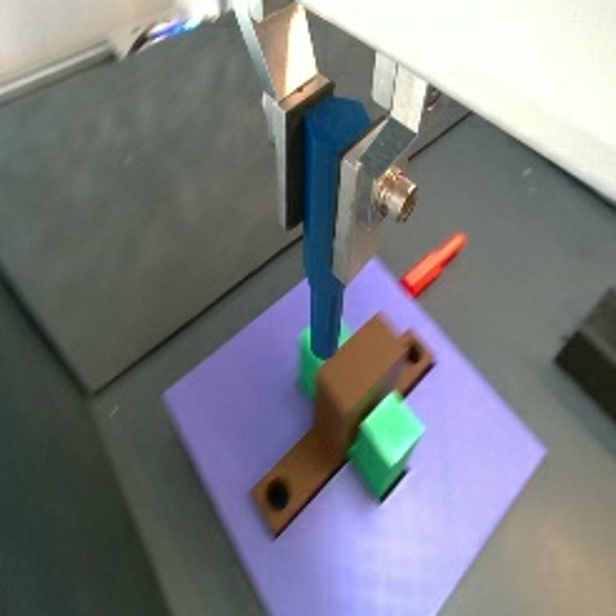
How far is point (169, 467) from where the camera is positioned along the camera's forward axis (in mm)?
359

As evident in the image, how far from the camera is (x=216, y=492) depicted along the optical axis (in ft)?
0.98

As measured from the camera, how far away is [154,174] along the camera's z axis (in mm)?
397

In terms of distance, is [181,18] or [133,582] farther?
[181,18]

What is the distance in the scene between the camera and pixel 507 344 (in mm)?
435

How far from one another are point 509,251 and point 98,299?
479 millimetres

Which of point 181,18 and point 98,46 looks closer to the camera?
point 181,18

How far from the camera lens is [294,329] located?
369 mm

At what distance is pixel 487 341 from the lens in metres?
0.44

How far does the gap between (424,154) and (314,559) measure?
1.527 feet

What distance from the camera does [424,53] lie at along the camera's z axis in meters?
0.07

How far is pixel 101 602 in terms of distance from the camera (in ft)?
0.81

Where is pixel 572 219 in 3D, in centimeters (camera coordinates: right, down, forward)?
(35.7, -9.0, 53.3)

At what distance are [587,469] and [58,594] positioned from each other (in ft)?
1.43

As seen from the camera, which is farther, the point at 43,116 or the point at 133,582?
the point at 43,116

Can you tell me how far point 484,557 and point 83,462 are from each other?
0.34 m

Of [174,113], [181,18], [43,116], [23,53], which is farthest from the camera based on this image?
[23,53]

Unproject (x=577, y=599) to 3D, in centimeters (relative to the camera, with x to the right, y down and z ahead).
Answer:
(22.1, 18.0, 32.3)

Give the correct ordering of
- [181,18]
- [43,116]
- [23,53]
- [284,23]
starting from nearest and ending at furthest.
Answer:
[284,23] → [43,116] → [181,18] → [23,53]

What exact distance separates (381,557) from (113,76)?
0.40 meters

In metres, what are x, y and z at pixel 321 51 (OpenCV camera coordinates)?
(0.017, -0.238, 0.485)

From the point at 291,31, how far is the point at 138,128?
316mm

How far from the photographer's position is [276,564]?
277 mm
